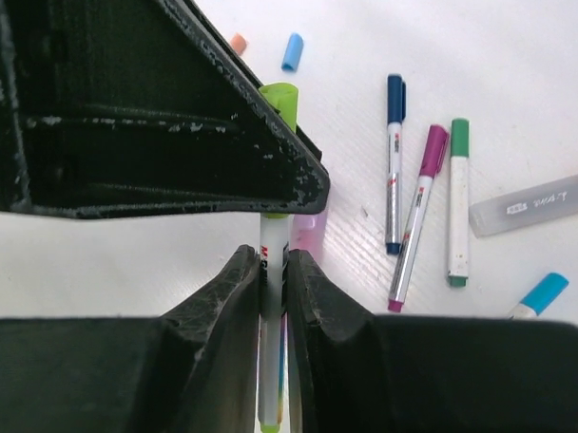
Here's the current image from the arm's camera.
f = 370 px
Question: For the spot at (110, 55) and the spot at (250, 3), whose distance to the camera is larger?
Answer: The spot at (250, 3).

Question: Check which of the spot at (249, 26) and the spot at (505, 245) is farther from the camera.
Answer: The spot at (249, 26).

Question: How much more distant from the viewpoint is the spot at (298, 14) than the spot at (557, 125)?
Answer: 5.9 centimeters.

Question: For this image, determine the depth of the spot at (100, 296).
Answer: 30.5 centimeters.

